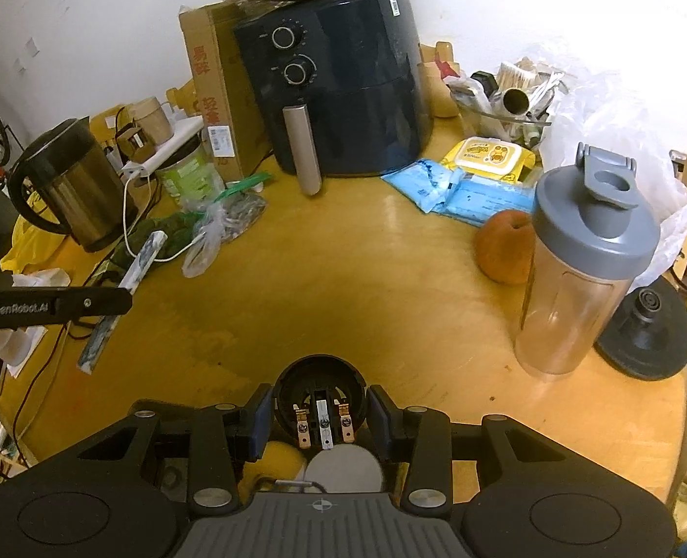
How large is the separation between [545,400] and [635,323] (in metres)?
0.129

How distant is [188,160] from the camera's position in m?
0.546

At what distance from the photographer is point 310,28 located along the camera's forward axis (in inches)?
14.90

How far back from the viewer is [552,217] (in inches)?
7.26

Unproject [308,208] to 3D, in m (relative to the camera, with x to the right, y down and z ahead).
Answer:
(-0.051, -0.103, 0.527)

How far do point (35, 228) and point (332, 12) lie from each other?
0.750 meters

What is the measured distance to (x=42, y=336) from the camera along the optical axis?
1.577 feet

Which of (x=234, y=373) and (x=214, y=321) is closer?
(x=234, y=373)

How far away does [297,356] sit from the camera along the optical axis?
0.360m

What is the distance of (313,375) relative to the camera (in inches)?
5.48

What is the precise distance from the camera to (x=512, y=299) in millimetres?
353

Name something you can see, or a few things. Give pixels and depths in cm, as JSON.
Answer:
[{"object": "grey-lidded shaker bottle", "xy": [578, 259], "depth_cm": 17.6}, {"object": "orange fruit", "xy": [503, 247], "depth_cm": 33.3}, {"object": "steel kettle", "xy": [66, 186], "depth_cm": 52.5}]

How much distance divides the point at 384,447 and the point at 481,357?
25.2 cm

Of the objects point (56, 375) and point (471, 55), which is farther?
point (471, 55)

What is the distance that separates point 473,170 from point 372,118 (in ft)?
0.510

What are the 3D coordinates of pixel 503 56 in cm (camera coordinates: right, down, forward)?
(32.2, -44.5, 57.7)

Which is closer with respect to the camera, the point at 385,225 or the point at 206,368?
the point at 206,368

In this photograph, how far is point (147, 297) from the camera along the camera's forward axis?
0.476 metres
